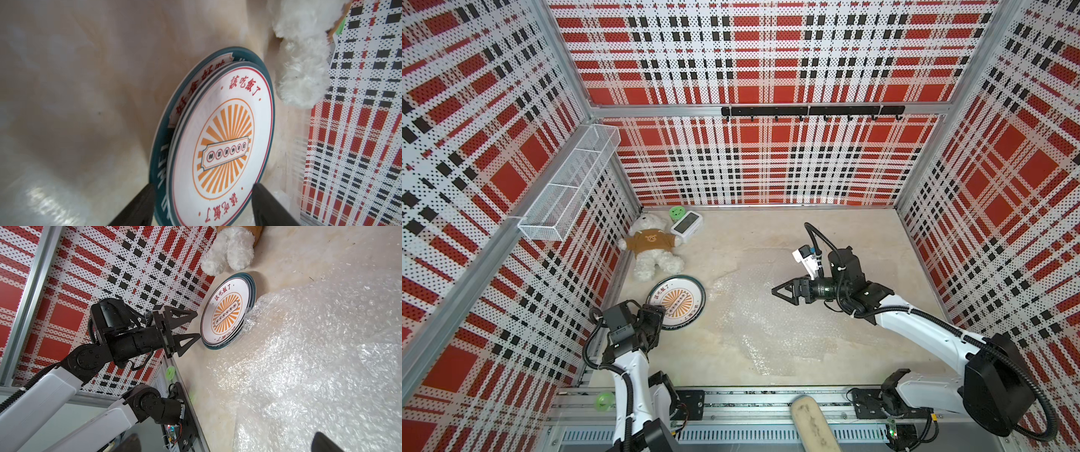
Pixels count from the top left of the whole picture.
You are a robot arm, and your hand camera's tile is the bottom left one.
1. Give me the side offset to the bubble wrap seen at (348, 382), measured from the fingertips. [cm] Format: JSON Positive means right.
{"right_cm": 15.9}
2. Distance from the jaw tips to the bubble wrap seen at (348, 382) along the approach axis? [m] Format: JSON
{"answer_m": 0.116}
